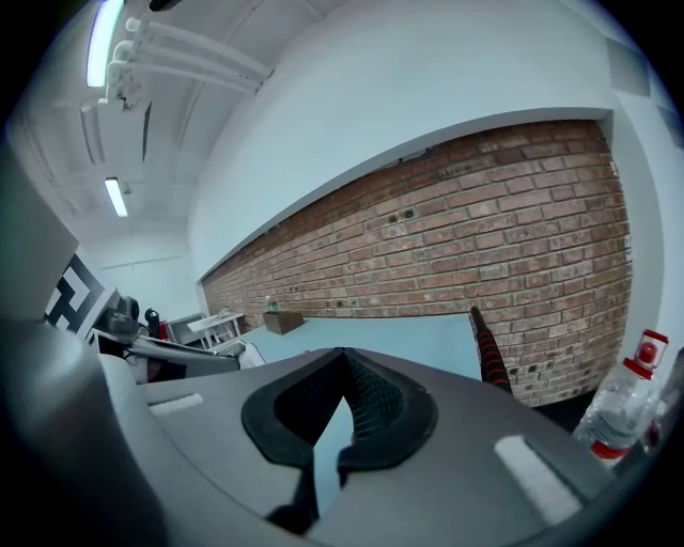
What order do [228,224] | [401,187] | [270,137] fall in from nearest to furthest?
[401,187] → [270,137] → [228,224]

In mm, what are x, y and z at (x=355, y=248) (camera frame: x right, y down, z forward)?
(54, -113, 776)

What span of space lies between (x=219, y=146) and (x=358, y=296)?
2.362m

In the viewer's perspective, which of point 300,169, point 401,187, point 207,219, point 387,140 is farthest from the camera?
point 207,219

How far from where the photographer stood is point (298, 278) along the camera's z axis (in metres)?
1.041

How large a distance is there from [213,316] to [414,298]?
2.474m

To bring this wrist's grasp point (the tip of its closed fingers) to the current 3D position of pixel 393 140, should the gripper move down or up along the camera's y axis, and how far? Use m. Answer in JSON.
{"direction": "up", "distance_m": 0.520}

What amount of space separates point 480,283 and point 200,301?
15.817ft

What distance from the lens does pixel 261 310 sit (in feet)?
4.667

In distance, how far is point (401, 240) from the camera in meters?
0.652

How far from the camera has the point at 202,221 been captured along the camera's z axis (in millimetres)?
1940

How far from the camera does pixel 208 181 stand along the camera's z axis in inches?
64.40

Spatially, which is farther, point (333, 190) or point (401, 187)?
point (333, 190)

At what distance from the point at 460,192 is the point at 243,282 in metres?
1.919

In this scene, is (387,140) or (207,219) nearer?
(387,140)

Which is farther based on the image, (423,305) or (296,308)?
(296,308)

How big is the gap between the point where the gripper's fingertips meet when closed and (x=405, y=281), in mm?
624

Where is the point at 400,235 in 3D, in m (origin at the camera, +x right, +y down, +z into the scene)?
(0.236, -0.152, 0.650)

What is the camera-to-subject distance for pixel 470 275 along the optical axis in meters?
0.520

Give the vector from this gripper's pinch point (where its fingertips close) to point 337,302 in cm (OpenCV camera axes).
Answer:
(-3.3, 12.4, 78.5)

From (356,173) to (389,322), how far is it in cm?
66.6

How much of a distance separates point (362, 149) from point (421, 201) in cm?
31.0

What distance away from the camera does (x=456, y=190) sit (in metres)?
0.498

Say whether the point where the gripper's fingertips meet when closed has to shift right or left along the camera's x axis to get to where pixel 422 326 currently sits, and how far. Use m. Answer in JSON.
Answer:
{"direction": "right", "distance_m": 0.309}

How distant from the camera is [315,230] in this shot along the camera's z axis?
0.895 metres

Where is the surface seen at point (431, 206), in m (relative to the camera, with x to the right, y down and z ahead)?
(0.341, -0.254, 0.562)

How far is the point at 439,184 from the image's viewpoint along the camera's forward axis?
527mm
